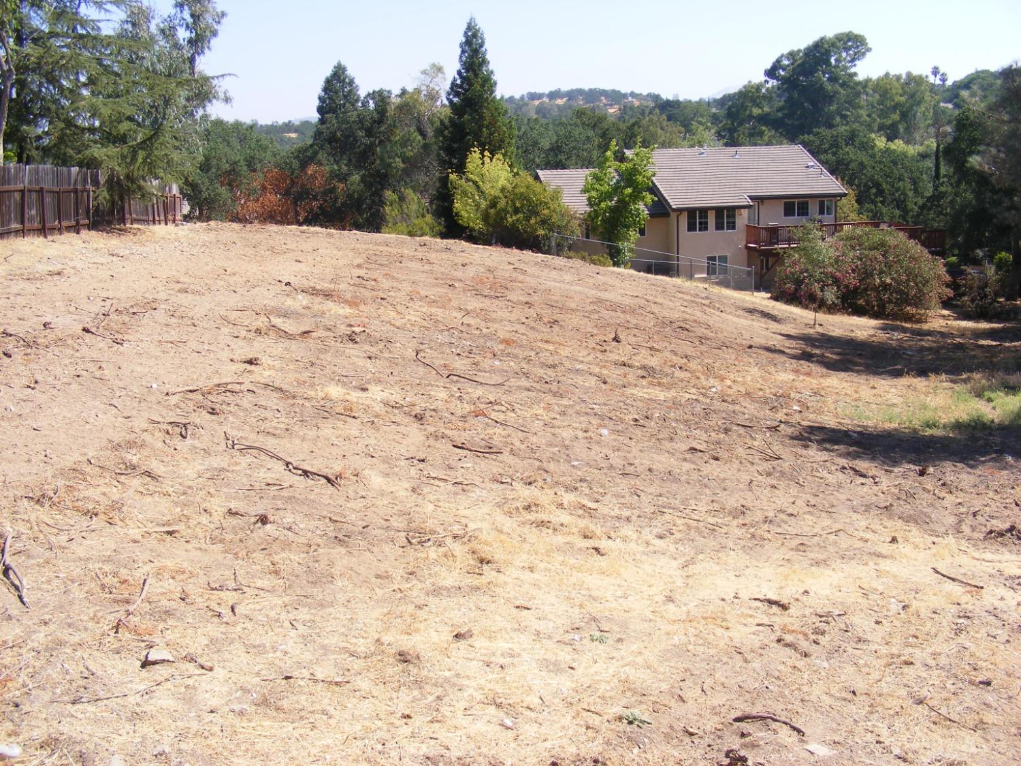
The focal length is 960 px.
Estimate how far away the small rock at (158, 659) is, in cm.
588.7
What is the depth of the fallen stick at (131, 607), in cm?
642.2
